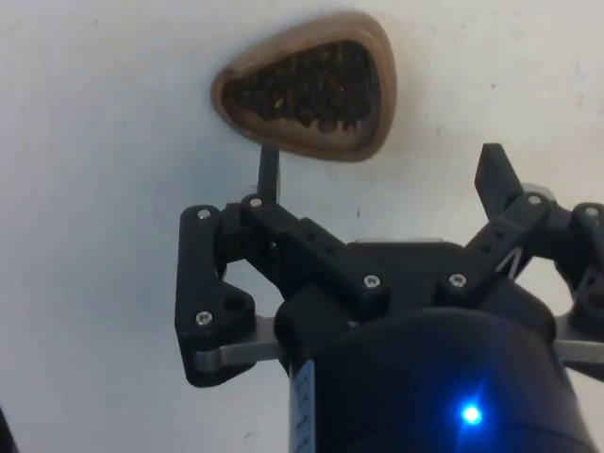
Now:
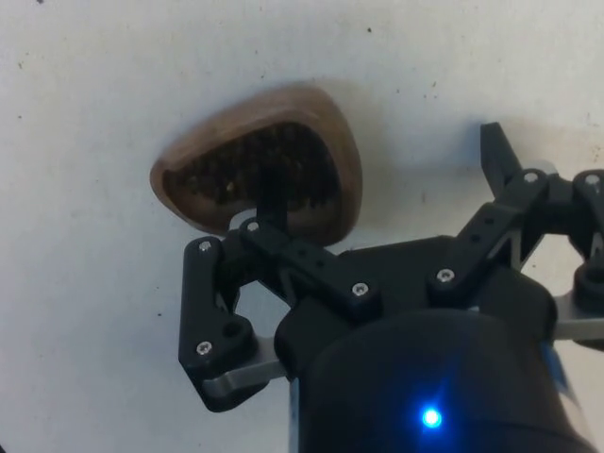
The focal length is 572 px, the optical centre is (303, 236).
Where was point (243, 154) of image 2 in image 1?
[297, 72]
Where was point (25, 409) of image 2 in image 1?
[23, 328]
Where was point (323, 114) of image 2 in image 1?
[377, 37]
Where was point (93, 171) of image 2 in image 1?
[154, 80]
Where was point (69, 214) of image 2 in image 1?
[120, 121]
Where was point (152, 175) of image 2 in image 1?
[215, 83]
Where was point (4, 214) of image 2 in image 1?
[56, 117]
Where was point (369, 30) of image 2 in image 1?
out of view
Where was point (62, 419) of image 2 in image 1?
[59, 340]
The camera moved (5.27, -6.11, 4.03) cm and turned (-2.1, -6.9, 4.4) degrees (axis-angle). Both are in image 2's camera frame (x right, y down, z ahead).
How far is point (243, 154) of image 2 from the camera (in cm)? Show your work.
In image 1: (297, 72)
Lens distortion: small
Corrected for the turn = (297, 72) rotated by (2.1, 6.9, -4.4) degrees = (353, 47)
Parallax in x = 353 - 243 = 110 px
Pixels from centre = 353 - 303 = 50 px
Depth = (focal length * move right - pixels from centre * move ahead) / parallax = (572 * 5.27 - 50 * 4.03) / 110 = (3014.44 - 201.5) / 110 = 2812.94 / 110 = 25.6 cm
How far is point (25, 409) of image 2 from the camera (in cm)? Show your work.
In image 1: (23, 328)
Lens distortion: small
Corrected for the turn = (23, 328) rotated by (2.1, 6.9, -4.4) degrees = (112, 320)
Parallax in y = 320 - 409 = -89 px
Pixels from centre = 320 - 236 = 84 px
Depth = (focal length * move down - pixels from centre * move ahead) / parallax = (572 * (-6.11) - 84 * 4.03) / (-89) = (-3494.92 - 338.52) / (-89) = -3833.44 / (-89) = 43.1 cm
